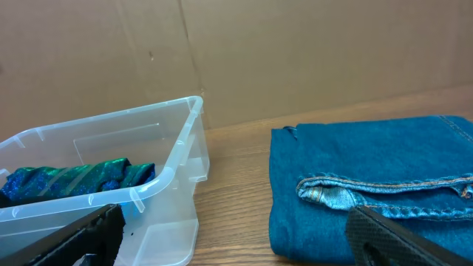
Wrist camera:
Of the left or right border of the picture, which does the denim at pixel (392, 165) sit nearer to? Right.
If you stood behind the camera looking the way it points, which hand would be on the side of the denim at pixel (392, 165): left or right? Right.
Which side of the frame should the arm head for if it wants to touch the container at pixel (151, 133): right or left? Left.
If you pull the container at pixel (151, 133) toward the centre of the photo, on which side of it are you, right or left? Right.
